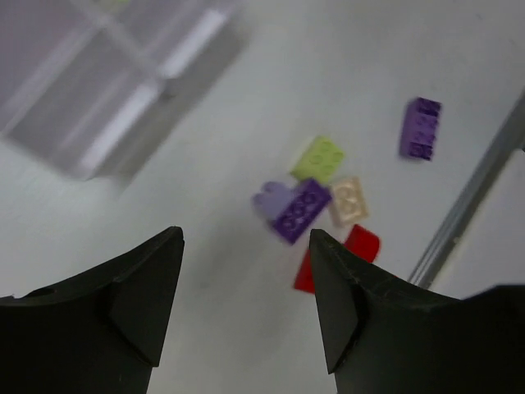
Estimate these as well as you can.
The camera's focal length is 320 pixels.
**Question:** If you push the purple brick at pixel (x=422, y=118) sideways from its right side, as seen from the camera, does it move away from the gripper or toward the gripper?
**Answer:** toward the gripper

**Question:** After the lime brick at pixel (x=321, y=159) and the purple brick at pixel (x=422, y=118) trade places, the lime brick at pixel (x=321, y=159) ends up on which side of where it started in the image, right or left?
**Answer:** right

